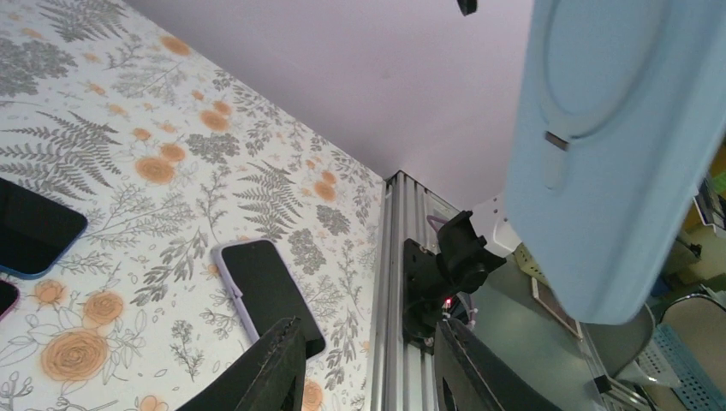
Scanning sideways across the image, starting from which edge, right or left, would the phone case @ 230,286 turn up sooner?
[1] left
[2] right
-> [1]
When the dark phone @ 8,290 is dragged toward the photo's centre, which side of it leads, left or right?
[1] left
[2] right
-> [2]
